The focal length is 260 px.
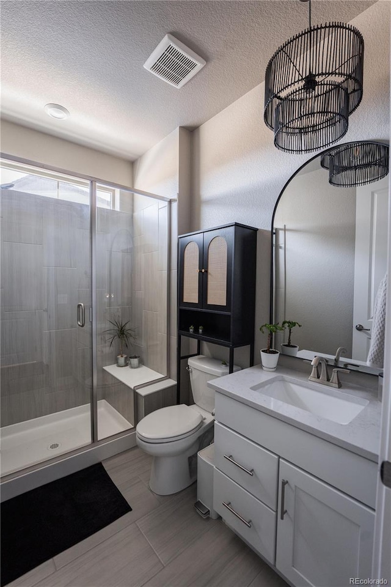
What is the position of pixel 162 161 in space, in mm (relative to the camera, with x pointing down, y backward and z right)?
(-1279, -2559, -318)

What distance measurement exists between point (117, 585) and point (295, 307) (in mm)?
1624

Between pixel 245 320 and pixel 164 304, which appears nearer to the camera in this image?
pixel 245 320

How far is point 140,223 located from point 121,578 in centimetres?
228

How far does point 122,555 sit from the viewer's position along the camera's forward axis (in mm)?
1308

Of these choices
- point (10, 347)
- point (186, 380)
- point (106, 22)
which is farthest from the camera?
point (186, 380)

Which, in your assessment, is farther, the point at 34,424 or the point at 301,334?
the point at 34,424

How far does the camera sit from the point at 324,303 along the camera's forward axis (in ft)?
4.93

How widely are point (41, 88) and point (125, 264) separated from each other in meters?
1.37

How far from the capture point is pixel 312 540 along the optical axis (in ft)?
3.27

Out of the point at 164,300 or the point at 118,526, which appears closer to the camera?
the point at 118,526

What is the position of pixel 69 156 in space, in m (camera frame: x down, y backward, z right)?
(-1.34, -2.57, -1.23)

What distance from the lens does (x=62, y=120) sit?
2.24 meters

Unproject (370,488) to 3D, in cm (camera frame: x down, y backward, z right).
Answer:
(62, -84, 56)

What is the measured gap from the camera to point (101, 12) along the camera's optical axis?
135 centimetres

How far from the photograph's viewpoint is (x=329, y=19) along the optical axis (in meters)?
1.39

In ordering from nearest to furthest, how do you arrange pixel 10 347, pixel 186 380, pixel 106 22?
pixel 106 22 → pixel 10 347 → pixel 186 380

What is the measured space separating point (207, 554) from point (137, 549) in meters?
0.35

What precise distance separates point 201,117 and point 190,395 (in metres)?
2.40

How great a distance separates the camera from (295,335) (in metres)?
1.63

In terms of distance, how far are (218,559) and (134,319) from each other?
168 cm

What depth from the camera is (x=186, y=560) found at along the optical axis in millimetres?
1282

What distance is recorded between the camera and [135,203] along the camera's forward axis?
233 cm
